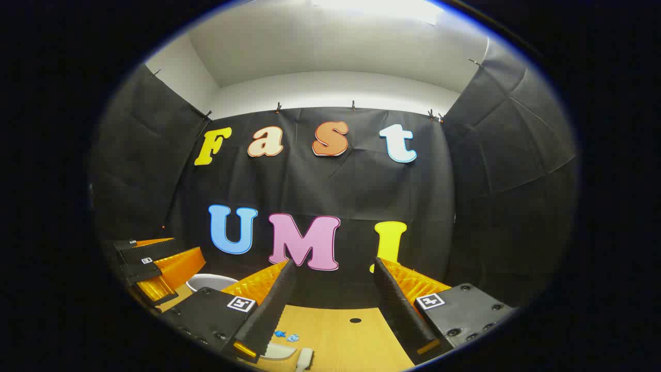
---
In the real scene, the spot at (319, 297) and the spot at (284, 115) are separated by 129.3 cm, point to point.
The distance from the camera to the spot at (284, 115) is 106.8 cm.
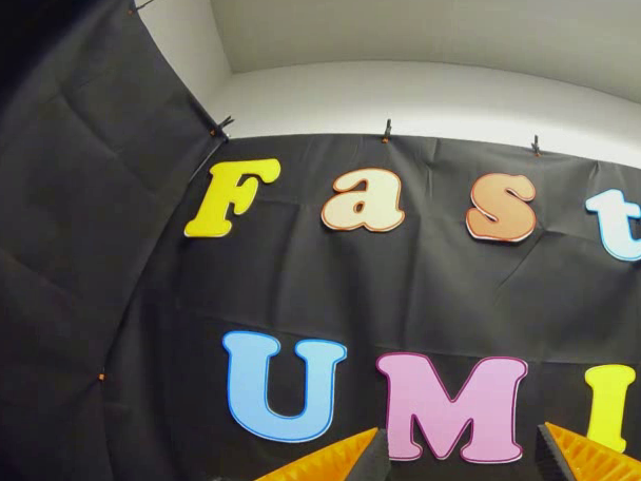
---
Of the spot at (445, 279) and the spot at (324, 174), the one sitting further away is the spot at (324, 174).
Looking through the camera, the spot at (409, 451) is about 57.4 cm away.
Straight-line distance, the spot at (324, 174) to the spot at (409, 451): 87.2 cm.
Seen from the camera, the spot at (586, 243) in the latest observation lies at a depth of 68.1 cm.
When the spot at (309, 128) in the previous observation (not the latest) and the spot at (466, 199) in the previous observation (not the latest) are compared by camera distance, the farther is the spot at (309, 128) in the previous observation (not the latest).
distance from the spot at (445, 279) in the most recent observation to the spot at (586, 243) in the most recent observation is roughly 41.4 cm
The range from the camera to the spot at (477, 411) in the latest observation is 57.1 cm.
